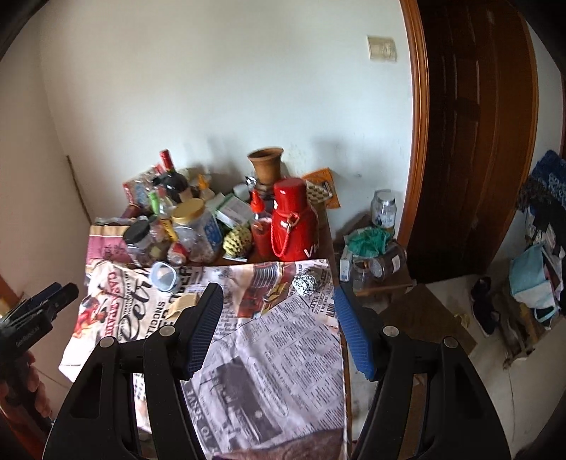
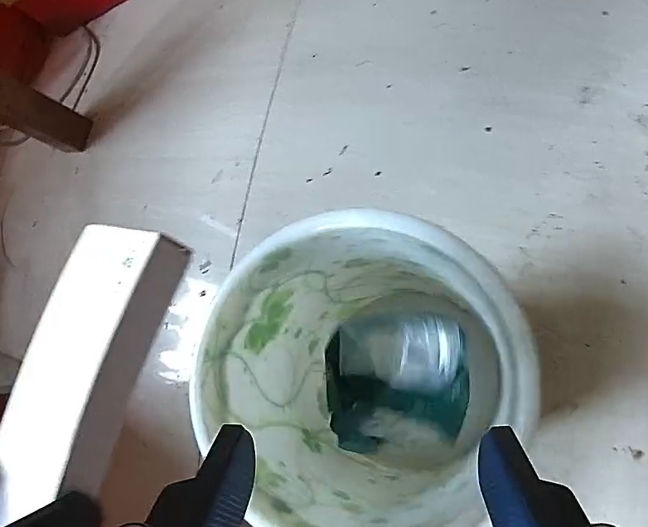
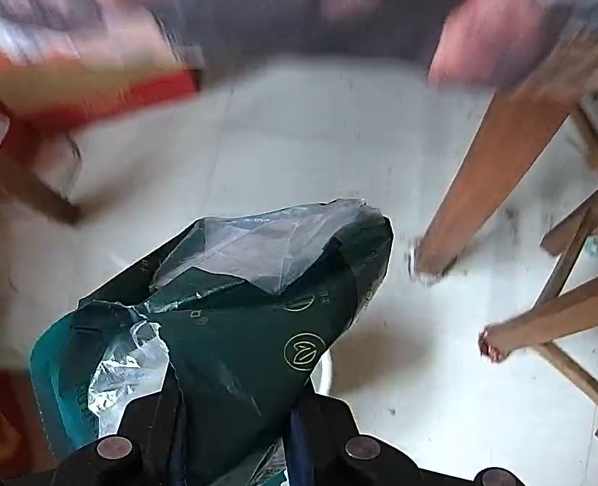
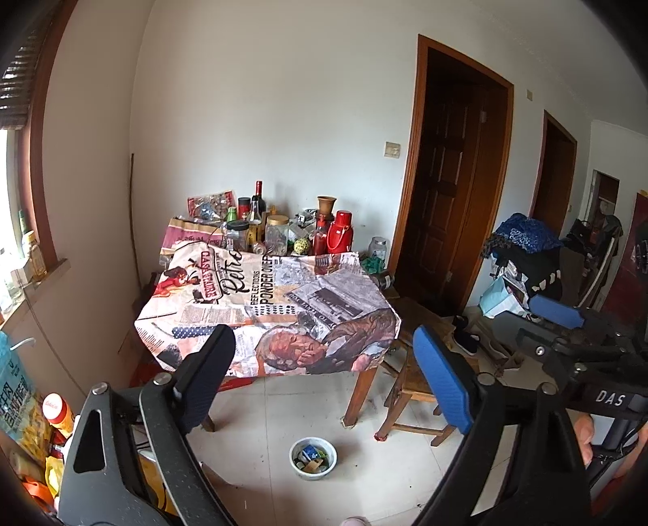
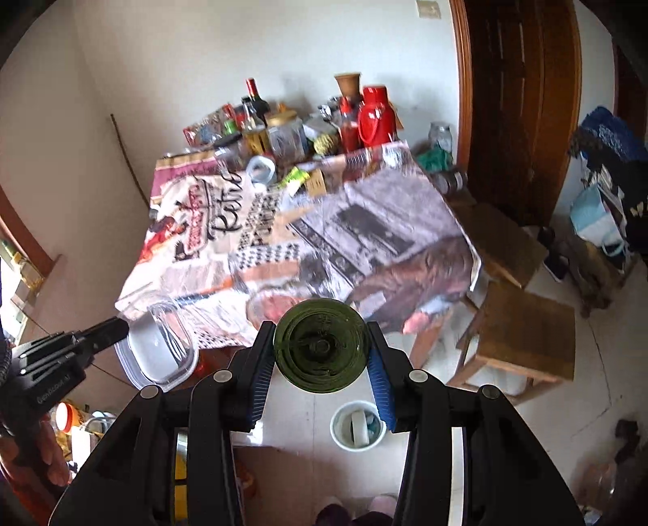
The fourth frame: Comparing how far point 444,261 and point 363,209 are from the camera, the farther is point 444,261.
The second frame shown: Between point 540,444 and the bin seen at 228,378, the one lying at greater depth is point 540,444.
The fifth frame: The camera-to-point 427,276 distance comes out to 35.0 centimeters.
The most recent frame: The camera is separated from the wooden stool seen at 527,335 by 46.8 centimeters.
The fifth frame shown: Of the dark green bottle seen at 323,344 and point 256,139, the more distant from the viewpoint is point 256,139.
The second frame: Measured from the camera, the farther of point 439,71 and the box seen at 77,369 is point 439,71.
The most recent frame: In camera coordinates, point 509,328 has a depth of 49.8 centimeters.
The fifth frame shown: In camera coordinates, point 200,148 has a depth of 72.2 centimeters.
